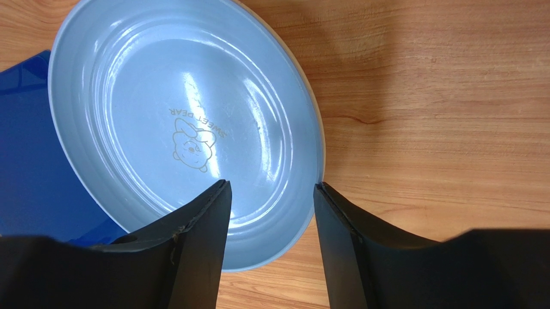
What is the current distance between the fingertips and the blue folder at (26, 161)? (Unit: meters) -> 0.302 m.
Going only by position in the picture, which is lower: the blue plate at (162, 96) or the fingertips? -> The fingertips.
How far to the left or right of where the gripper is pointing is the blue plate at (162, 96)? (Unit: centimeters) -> 7.7 cm left.
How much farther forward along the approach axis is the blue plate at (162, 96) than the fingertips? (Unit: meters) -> 0.074 m.
